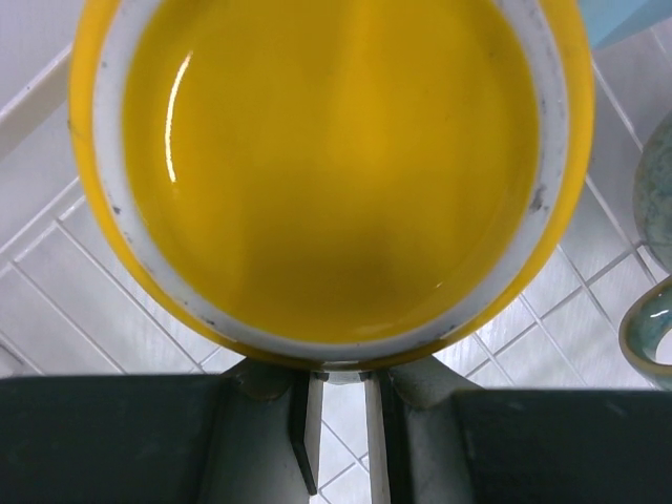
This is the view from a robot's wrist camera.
- Depth comparison between the spot at pixel [601, 112] and the spot at pixel [446, 282]: which is farther?
(a) the spot at pixel [601, 112]
(b) the spot at pixel [446, 282]
- a
- Estimate depth: the spot at pixel [22, 198].
(a) 20.5 cm
(b) 12.1 cm
(c) 58.6 cm
(d) 34.7 cm
- a
- What is the depth value of the spot at pixel [392, 295]?
(a) 0.8 cm
(b) 1.9 cm
(c) 4.1 cm
(d) 8.9 cm
- d
- Find the distance between the spot at pixel [87, 459] and the camera.
(a) 13.4 cm
(b) 3.0 cm
(c) 6.4 cm
- b
